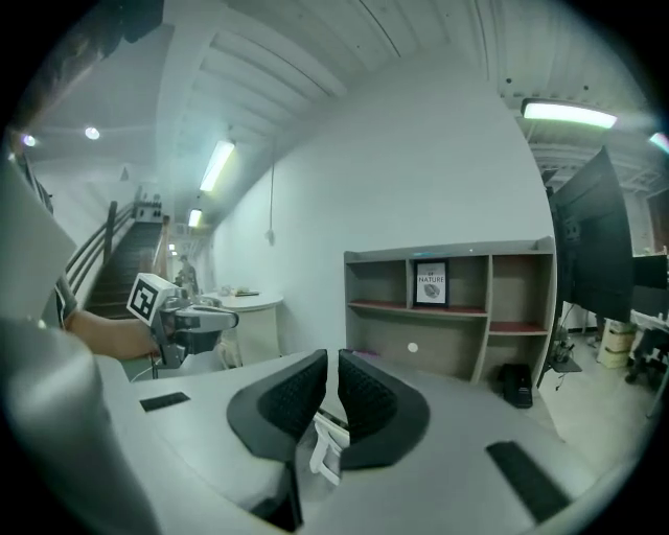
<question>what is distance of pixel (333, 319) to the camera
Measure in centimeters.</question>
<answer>Roughly 103.4 centimeters</answer>
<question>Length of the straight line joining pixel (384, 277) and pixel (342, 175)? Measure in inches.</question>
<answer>Roughly 28.5 inches</answer>
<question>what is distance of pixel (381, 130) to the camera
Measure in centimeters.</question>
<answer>Roughly 75.2 centimeters</answer>
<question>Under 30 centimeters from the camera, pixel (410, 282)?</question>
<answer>No</answer>
